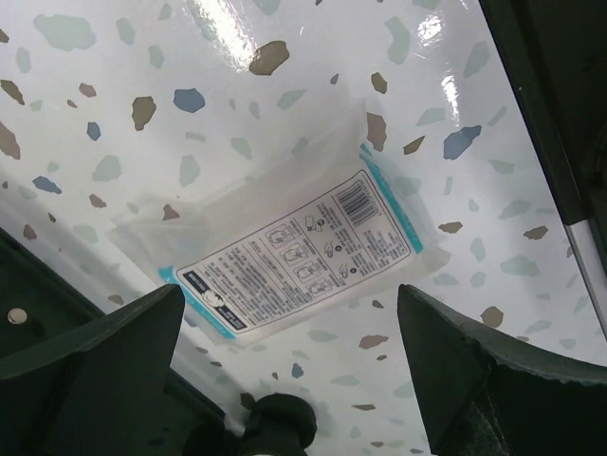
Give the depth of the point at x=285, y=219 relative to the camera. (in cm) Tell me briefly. Roughly 17.4 centimeters from the viewpoint.
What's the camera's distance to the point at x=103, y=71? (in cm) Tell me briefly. Its depth is about 18.0 centimeters.
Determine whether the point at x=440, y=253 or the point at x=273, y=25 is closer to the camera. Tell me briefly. It looks like the point at x=273, y=25 is nearer.
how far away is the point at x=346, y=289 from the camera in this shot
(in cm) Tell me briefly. It's roughly 19.7 centimeters from the lens.
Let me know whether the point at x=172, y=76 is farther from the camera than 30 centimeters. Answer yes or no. no
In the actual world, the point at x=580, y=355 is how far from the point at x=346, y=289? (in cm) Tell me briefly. Around 18.7 centimeters.
